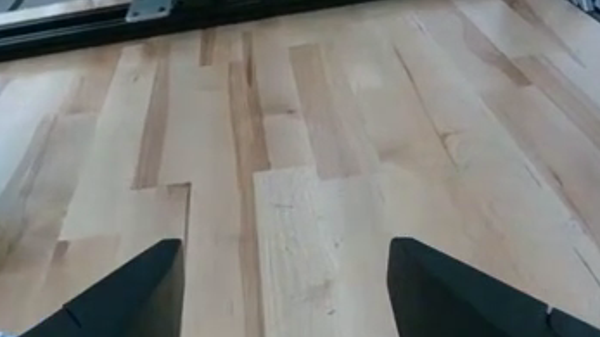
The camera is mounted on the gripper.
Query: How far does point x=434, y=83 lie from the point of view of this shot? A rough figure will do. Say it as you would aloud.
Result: four hundred fifty-eight millimetres
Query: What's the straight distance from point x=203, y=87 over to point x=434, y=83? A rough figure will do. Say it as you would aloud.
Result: one hundred ninety-six millimetres
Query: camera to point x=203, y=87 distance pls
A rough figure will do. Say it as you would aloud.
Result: four hundred ninety-two millimetres
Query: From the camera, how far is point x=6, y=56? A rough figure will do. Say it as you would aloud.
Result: five hundred ninety millimetres
